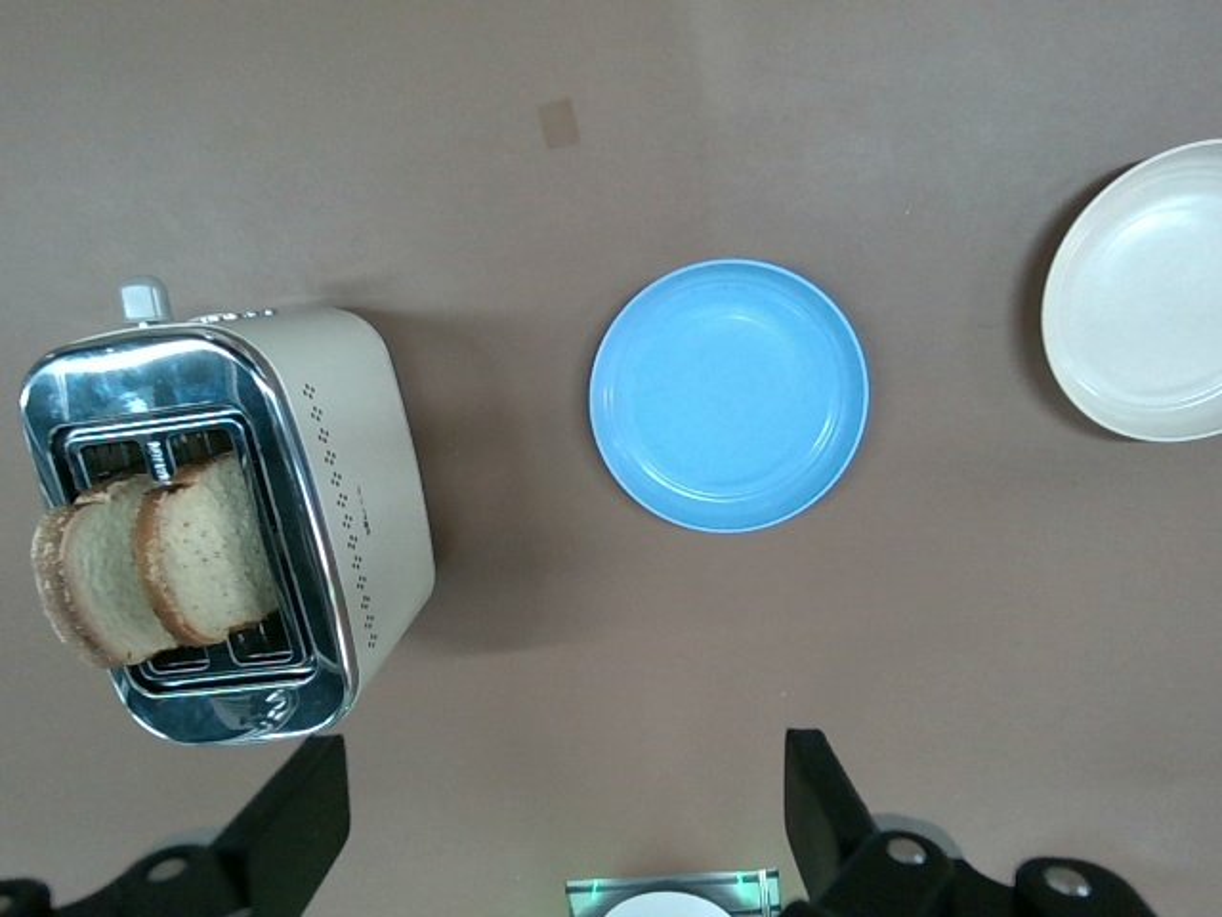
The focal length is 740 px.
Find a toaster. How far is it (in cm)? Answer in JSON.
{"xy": [354, 509], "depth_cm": 44.9}
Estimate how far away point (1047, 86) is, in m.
0.49
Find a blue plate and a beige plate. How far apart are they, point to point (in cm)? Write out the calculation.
Blue plate: pixel (730, 396), depth ≈ 54.3 cm
Beige plate: pixel (1140, 297), depth ≈ 50.3 cm
Gap in the image plane ≈ 28.4 cm
Depth gap = 54.3 - 50.3 = 4.0 cm
Distance = sqrt(gap in the image plane^2 + depth gap^2) = sqrt(28.4^2 + 4.0^2) = 28.7 cm
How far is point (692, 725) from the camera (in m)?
0.63
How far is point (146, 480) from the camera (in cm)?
41.7
